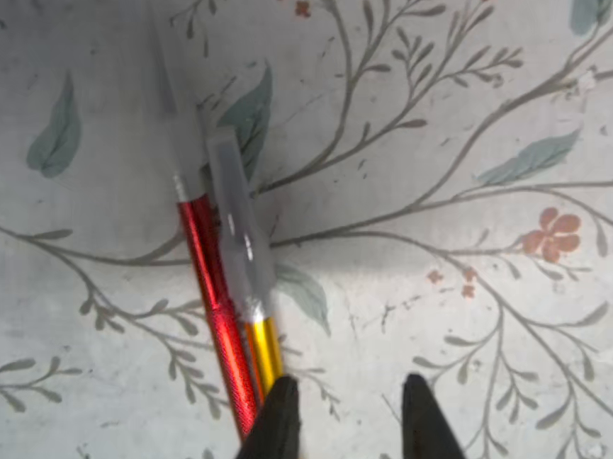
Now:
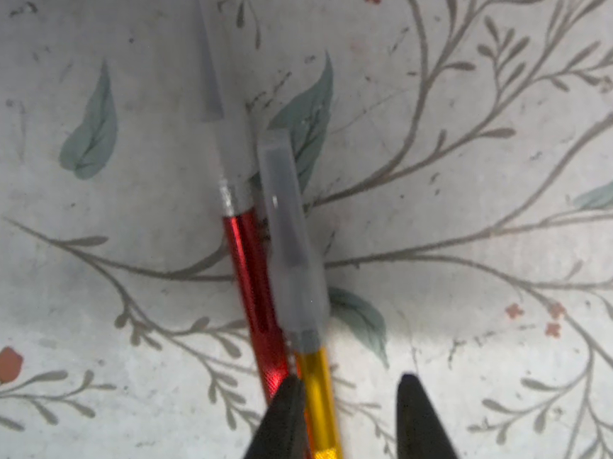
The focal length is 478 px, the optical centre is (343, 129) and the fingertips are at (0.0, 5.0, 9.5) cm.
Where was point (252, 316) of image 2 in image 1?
[207, 295]
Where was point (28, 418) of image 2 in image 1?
out of view
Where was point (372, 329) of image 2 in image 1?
[314, 300]
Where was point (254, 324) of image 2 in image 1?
[209, 302]
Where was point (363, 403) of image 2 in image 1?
[309, 369]
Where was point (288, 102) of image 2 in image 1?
[233, 102]
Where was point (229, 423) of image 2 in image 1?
[188, 397]
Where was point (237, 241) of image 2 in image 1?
[191, 225]
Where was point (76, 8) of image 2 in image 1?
[42, 25]
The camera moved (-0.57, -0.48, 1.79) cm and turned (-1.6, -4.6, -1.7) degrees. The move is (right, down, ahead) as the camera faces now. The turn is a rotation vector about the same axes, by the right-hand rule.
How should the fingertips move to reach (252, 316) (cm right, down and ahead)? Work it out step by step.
Match in image 1: (207, 295)
Lens distortion: small
Corrected for the turn = (207, 295) rotated by (1.6, 4.6, 1.7) degrees = (244, 274)
Disparity in y = 274 − 316 = -42 px
Pixels from centre = 274 − 129 = 145 px
Depth = (focal length × move down − pixels from centre × move ahead) ÷ disparity = (478 × (-0.48) − 145 × 1.79) ÷ (-42) = (-229.44 − 259.55) ÷ (-42) = -488.99 ÷ (-42) = 11.6 cm
Right of the camera ≈ -2.2 cm
Down from the camera ≈ 4.3 cm
From the fingertips = (right, down, depth) − fingertips = (-2.2, 4.3, 11.6) − (0.0, 5.0, 9.5) = (-2.2, -0.7, 2.1) cm
Between the fingers? no
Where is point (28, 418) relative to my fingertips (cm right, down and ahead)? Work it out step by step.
Match in image 1: out of view, so can't triangulate
Depth by eye ≈ 12.8 cm
Right of the camera ≈ -8.5 cm
Down from the camera ≈ 7.3 cm
From the fingertips = (right, down, depth) − fingertips = (-8.5, 7.3, 12.8) − (0.0, 5.0, 9.5) = (-8.5, 2.3, 3.3) cm
Between the fingers? no
